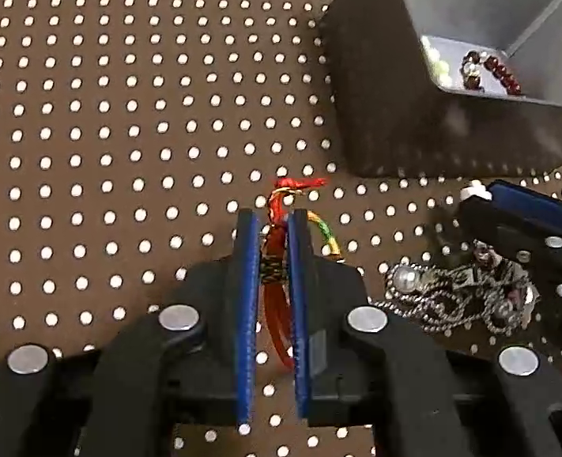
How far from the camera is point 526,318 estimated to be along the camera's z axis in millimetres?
208

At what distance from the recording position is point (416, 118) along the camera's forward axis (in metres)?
0.17

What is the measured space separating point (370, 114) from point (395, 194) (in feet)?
0.14

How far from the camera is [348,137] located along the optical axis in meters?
0.21

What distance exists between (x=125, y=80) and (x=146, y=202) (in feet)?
0.18

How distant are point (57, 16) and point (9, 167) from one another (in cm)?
7.6

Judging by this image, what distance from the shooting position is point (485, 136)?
0.19 m

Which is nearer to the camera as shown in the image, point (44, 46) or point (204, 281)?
point (204, 281)

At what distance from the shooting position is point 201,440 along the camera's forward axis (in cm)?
15.4

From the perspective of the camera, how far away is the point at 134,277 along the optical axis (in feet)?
0.54

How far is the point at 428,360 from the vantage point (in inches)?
2.92

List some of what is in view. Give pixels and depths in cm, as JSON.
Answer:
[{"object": "grey metal box", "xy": [371, 88], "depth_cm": 19.0}, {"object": "round table", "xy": [111, 9], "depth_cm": 19.6}]

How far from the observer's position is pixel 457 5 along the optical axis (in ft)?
0.78

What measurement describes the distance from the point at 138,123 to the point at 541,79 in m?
0.23

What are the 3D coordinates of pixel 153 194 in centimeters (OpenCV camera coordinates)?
(-4.7, -1.2, 17.7)

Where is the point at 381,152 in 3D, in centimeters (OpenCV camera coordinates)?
(4.1, -3.0, 19.3)

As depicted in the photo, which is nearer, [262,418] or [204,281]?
[204,281]

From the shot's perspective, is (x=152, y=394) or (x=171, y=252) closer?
(x=152, y=394)
